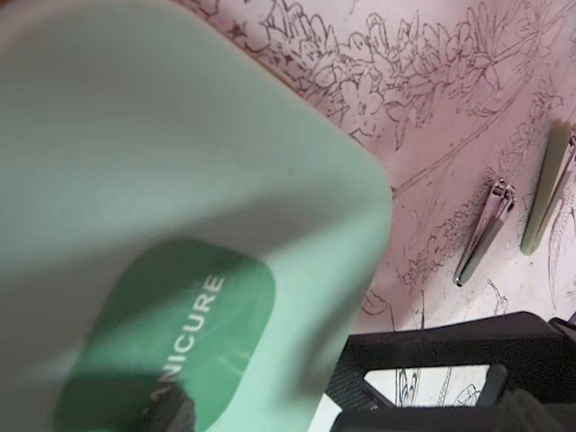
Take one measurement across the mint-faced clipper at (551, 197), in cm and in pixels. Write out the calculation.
True size: about 7.7 cm
Endpoints: (539, 245), (572, 122)
Apparent size = sqrt((572 - 539)^2 + (245 - 122)^2) = 127 px
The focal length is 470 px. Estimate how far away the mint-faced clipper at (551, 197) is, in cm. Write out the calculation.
Distance from the camera = focal length * true size / apparent size = 470 * 7.7 / 127 = 28.5 cm
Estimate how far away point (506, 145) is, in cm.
24.3
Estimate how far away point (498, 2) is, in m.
0.200
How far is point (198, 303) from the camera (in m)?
0.089
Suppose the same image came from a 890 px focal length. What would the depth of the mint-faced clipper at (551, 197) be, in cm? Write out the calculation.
Distance from the camera = focal length * true size / apparent size = 890 * 7.7 / 127 = 54.0 cm
